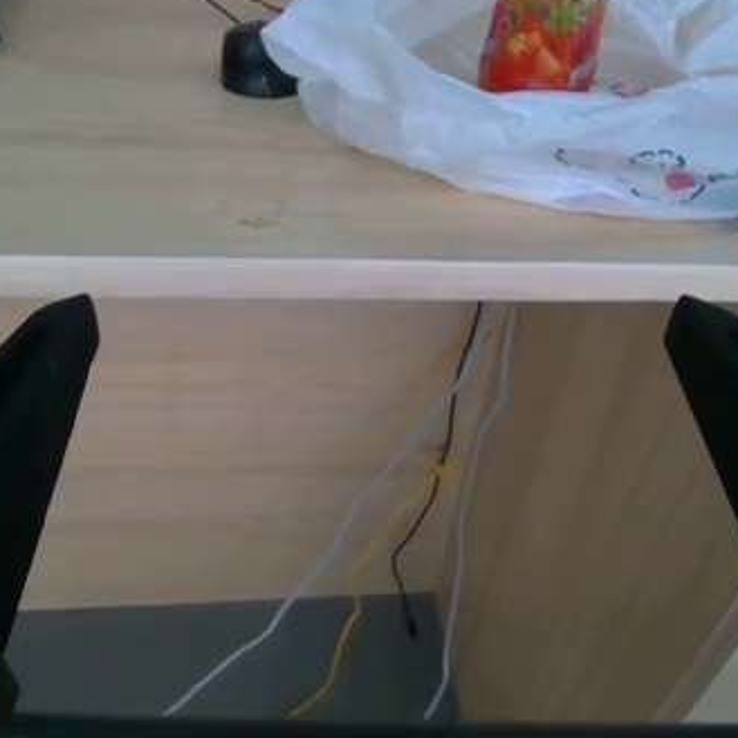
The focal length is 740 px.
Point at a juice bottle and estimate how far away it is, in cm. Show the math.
Position in the image: (550, 7)
Edge pixels: (497, 0), (602, 20)
Size in the image = √((602 − 497)² + (20 − 0)²) = 107 px
Physical size ≈ 5.7 cm
Distance from the camera = focal length × physical size ÷ size in the image = 740 × 5.7 ÷ 107 = 39.4 cm
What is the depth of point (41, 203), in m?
0.319
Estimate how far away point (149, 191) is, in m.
0.330
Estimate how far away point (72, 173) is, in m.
0.340
